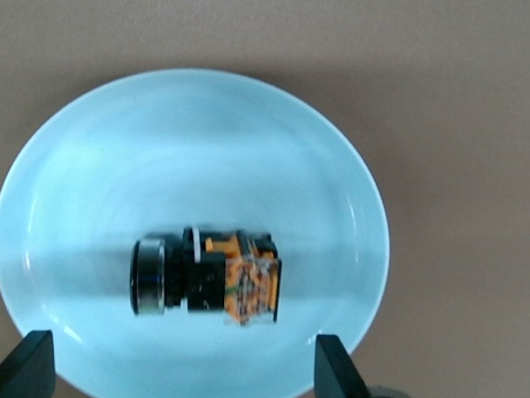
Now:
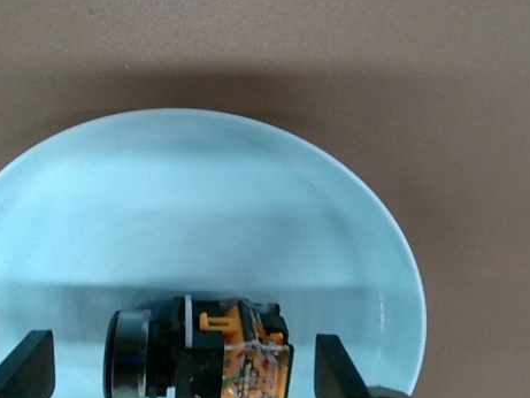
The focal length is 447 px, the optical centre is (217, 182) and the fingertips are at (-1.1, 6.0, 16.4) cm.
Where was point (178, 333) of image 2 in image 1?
[189, 251]
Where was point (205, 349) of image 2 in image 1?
[211, 262]
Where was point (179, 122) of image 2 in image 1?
[189, 82]
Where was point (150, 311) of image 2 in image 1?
[164, 239]
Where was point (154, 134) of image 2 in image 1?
[165, 92]
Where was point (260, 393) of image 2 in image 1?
[256, 301]
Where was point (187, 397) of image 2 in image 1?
[197, 304]
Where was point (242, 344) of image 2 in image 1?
[240, 259]
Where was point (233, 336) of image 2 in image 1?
[233, 255]
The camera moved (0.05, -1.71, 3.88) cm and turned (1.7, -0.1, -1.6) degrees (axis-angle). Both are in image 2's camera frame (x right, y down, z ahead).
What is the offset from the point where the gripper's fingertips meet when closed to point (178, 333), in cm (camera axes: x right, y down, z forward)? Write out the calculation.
In image 1: (189, 251)
Lens distortion: small
Corrected for the turn = (189, 251) rotated by (-1.7, 0.1, 1.6) degrees = (188, 264)
Parallax in y = 264 − 333 = -69 px
Pixels from centre = 264 − 182 = 82 px
Depth = (focal length × move down − pixels from centre × move ahead) ÷ parallax = (447 × (-1.71) − 82 × 3.88) ÷ (-69) = (-764.37 − 318.16) ÷ (-69) = -1082.53 ÷ (-69) = 15.7 cm
Right of the camera = (x − centre x) × depth ÷ focal length = (178 − 217) × 15.7 ÷ 447 = -1.4 cm
Down from the camera = (y − centre y) × depth ÷ focal length = (333 − 182) × 15.7 ÷ 447 = 5.3 cm
Offset = (right, down, depth) − fingertips = (-1.4, 5.3, 15.7) − (-1.1, 6.0, 16.4) = (-0.3, -0.7, -0.7) cm
Between the fingers? yes
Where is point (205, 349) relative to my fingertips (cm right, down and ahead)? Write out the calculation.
In image 1: (211, 262)
Lens distortion: small
Corrected for the turn = (211, 262) rotated by (-1.7, 0.1, 1.6) degrees = (209, 276)
Parallax in y = 276 − 349 = -73 px
Pixels from centre = 276 − 182 = 94 px
Depth = (focal length × move down − pixels from centre × move ahead) ÷ parallax = (447 × (-1.71) − 94 × 3.88) ÷ (-73) = (-764.37 − 364.72) ÷ (-73) = -1129.09 ÷ (-73) = 15.5 cm
Right of the camera = (x − centre x) × depth ÷ focal length = (205 − 217) × 15.5 ÷ 447 = -0.4 cm
Down from the camera = (y − centre y) × depth ÷ focal length = (349 − 182) × 15.5 ÷ 447 = 5.8 cm
Offset = (right, down, depth) − fingertips = (-0.4, 5.8, 15.5) − (-1.1, 6.0, 16.4) = (0.7, -0.2, -0.9) cm
Between the fingers? yes
